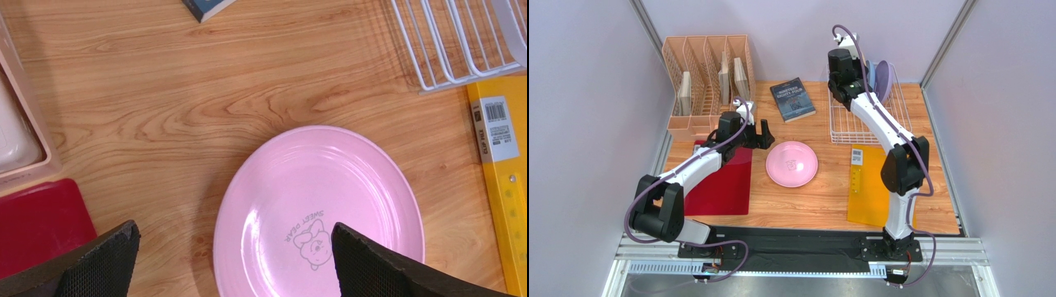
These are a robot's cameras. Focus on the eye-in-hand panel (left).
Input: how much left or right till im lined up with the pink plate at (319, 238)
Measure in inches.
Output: right: 2.9 inches
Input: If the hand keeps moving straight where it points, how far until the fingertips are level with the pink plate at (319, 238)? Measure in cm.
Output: 7.3 centimetres
